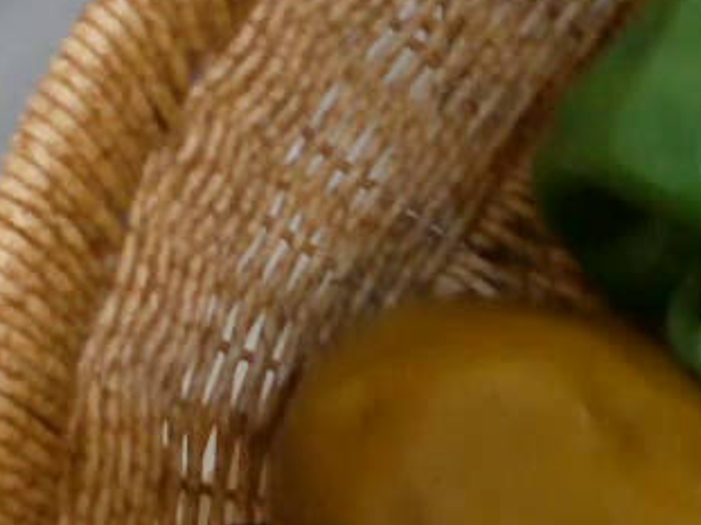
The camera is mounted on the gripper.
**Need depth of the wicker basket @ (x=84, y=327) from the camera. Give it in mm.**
It's 189 mm away.

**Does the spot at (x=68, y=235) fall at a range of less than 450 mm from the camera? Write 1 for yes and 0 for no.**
1

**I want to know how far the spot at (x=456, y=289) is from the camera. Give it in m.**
Close to 0.227 m.

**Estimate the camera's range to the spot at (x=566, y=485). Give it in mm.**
About 170 mm.

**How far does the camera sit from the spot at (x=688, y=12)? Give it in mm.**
The spot at (x=688, y=12) sits about 177 mm away.

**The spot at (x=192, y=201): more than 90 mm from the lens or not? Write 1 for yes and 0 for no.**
1

